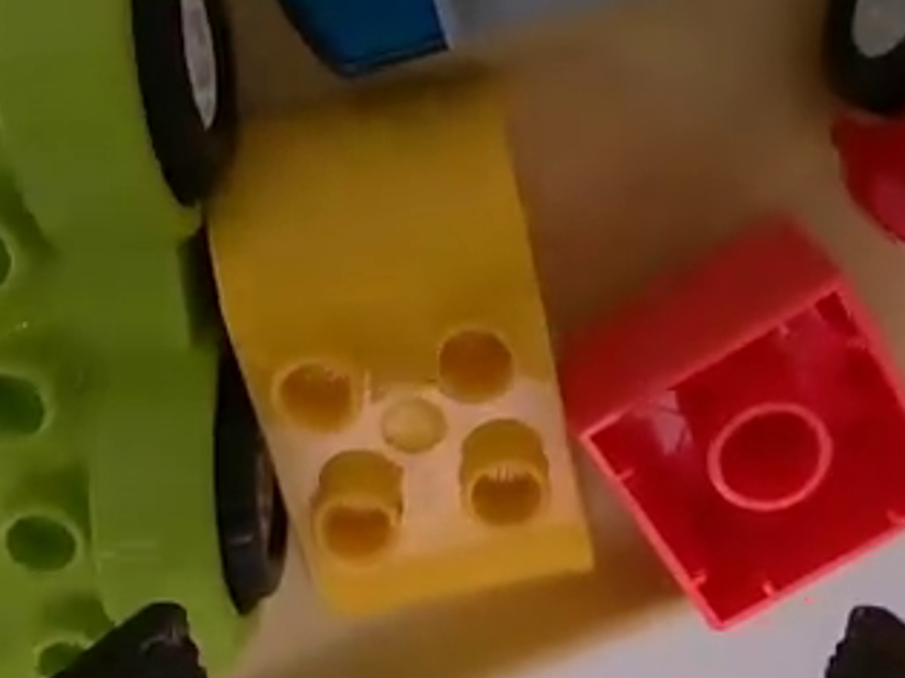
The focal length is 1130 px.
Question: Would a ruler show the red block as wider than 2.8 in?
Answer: No

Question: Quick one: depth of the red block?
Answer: 5.0 in

